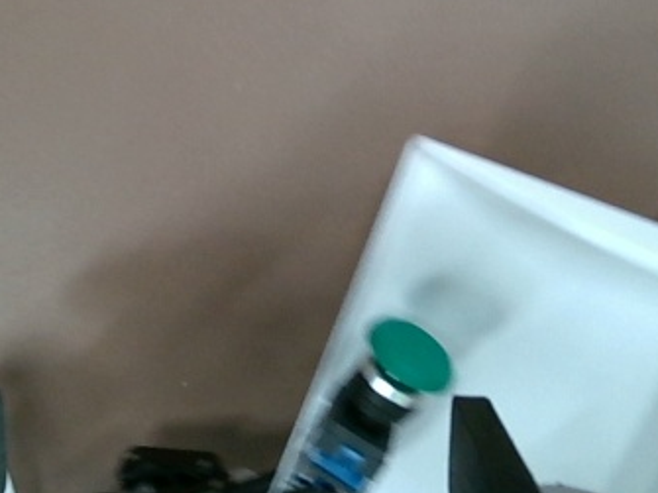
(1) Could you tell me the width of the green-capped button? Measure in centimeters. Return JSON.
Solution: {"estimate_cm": 3.8}
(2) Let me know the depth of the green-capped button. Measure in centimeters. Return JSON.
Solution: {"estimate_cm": 32.4}
